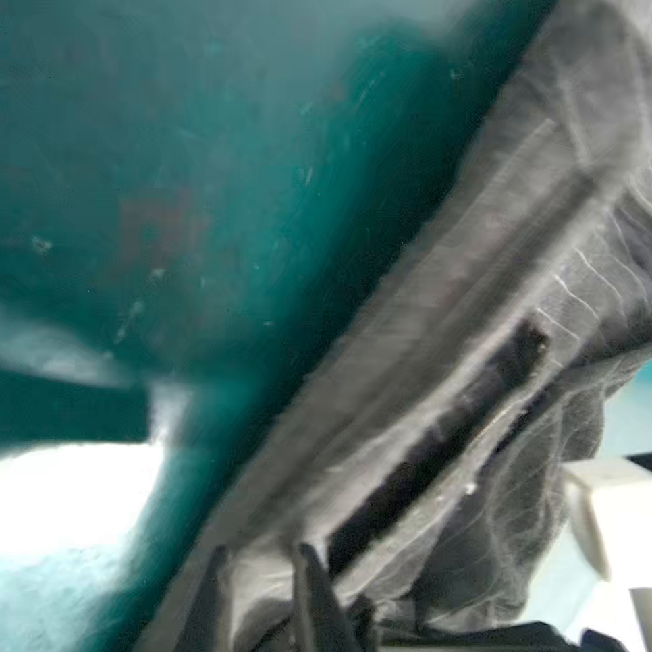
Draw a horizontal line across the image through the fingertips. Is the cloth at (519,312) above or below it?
above
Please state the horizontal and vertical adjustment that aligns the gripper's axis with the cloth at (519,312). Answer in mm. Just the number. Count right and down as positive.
[+57, -46]
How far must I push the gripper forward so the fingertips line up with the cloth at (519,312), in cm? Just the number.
2.8
